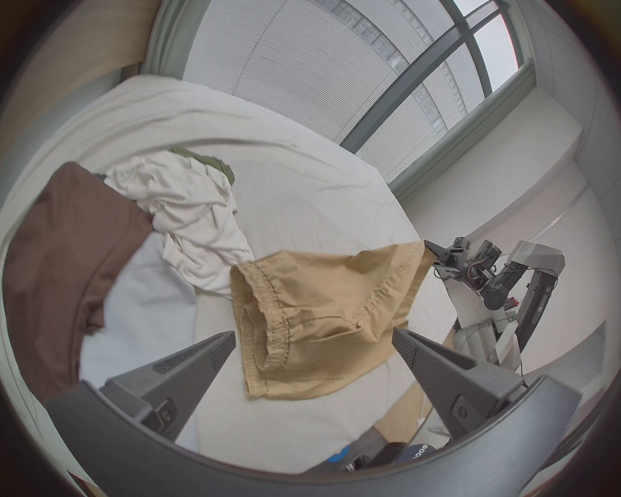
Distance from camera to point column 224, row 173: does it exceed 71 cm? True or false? false
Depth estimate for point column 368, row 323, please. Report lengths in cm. 26.3 cm
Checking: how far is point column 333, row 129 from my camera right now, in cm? 120.6 cm
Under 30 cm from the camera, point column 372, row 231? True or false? false
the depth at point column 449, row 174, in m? 1.466 m
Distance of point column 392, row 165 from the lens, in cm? 154.1 cm
